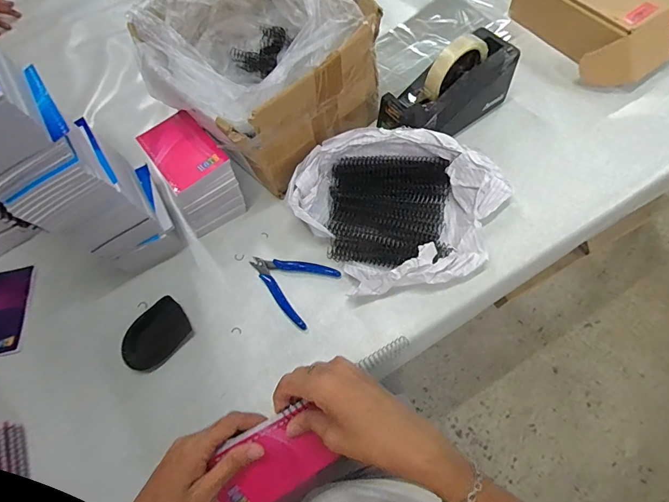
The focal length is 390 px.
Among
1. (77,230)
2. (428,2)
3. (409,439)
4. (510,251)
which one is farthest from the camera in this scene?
(428,2)

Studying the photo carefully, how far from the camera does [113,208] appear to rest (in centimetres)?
44.3

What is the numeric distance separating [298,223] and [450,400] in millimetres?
960

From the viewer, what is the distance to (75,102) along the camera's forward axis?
75.4 centimetres

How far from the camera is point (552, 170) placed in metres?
0.56

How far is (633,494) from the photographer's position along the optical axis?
1090 mm

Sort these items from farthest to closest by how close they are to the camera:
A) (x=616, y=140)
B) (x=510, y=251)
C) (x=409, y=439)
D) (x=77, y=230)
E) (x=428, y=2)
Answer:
(x=428, y=2), (x=616, y=140), (x=510, y=251), (x=77, y=230), (x=409, y=439)

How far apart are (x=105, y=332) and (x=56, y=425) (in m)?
0.12

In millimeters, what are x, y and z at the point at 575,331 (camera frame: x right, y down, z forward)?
(775, 260, 1277)

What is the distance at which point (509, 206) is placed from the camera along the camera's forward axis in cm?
54.1

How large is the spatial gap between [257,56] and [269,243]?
1.053ft

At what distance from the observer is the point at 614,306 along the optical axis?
4.267 ft

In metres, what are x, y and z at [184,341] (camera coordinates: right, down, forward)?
(-0.195, 0.117, 0.505)

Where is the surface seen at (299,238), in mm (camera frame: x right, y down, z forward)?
(-49, -17, 546)

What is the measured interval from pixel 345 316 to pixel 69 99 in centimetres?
70.3

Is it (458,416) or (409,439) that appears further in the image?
(458,416)

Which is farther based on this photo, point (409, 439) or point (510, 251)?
point (510, 251)

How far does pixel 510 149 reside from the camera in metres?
0.58

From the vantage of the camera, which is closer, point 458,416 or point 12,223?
point 12,223

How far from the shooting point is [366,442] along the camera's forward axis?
311mm

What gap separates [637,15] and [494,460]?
112.1cm

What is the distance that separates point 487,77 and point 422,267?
29.3cm

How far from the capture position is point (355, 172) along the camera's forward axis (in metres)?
0.56
